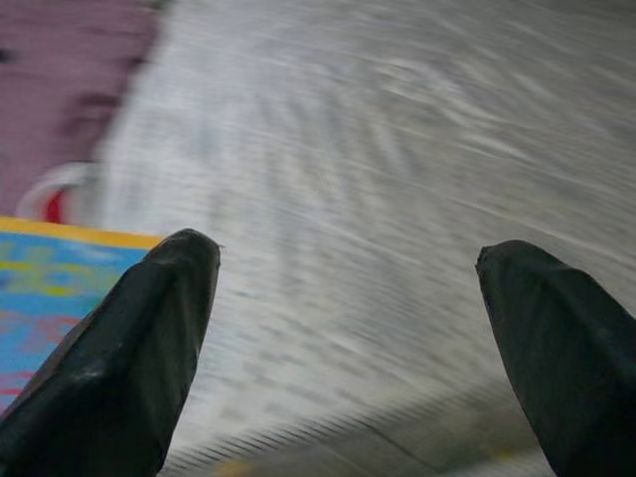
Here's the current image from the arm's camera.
1. How far is the surface at [333, 268] from me, looking through this camera?
~349 mm
2. What's the straight distance from the surface at [333, 268] over to the surface at [467, 379]?
~134 mm
3. What is the depth value of the surface at [274, 105]?
~565 mm
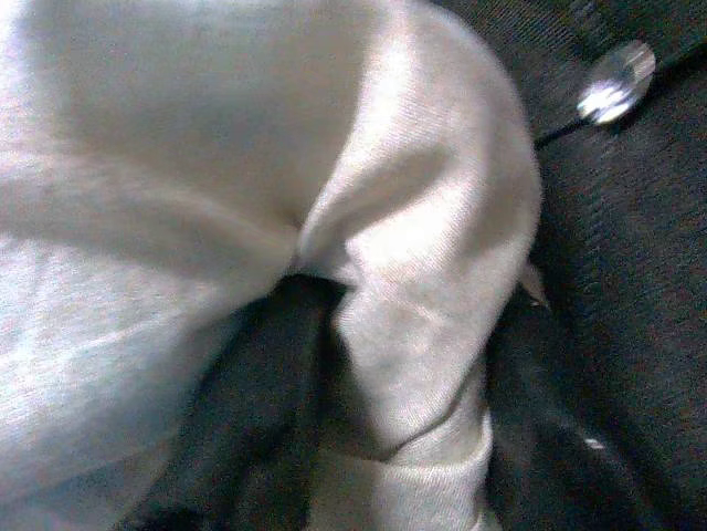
4. How far is the surface at [418, 353] from me, looking through this camera?
~72 mm
5. What's the straight distance from the surface at [646, 124] over to the surface at [404, 129]?
~63 mm
6. What is the depth value of the surface at [539, 398]?
~62 mm
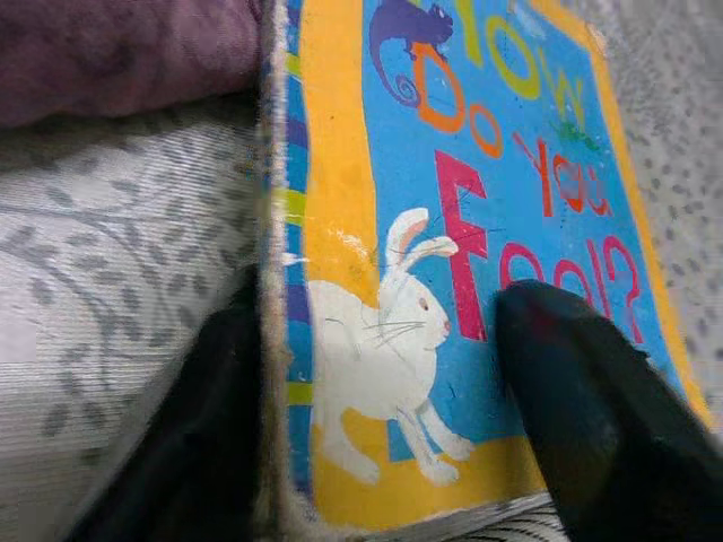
7. How far is the surface at [193, 151] from me, looking through this camera?
~104 mm
8. What's the straight distance from the surface at [121, 191] over to the surface at [462, 262]?
~74 mm
9. What is the depth value of the surface at [279, 22]?
~93 mm
